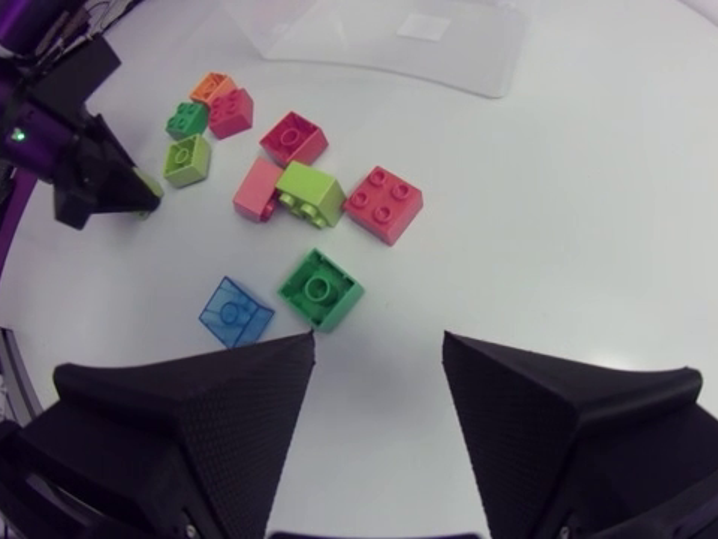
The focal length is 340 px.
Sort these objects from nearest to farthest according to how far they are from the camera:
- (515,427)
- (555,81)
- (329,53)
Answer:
(515,427)
(555,81)
(329,53)

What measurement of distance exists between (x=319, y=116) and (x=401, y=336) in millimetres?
166

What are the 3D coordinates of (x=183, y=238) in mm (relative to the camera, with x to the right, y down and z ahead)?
(-132, -21, 231)

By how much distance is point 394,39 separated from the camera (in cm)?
24.0

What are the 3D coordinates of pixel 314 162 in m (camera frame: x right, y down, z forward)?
(-0.030, -0.072, 0.220)

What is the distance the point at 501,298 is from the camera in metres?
0.171

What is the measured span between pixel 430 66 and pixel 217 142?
0.593ft

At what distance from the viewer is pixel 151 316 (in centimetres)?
22.0

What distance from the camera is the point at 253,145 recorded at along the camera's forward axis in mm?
239

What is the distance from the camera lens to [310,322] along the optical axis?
0.567 ft

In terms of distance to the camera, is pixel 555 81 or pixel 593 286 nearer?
pixel 593 286

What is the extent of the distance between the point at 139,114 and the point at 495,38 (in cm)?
37.9

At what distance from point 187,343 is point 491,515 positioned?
0.203 metres

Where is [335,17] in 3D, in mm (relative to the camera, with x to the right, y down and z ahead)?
(-28, -248, 269)

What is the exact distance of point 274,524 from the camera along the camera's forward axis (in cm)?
16.2

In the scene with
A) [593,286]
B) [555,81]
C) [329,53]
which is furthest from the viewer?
[329,53]

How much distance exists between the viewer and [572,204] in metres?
0.174

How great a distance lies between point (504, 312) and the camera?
0.553 feet

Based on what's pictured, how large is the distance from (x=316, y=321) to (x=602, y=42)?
1.108 ft

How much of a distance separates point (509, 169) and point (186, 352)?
241 mm

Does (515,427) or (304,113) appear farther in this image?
(304,113)

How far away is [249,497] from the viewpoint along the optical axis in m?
0.070
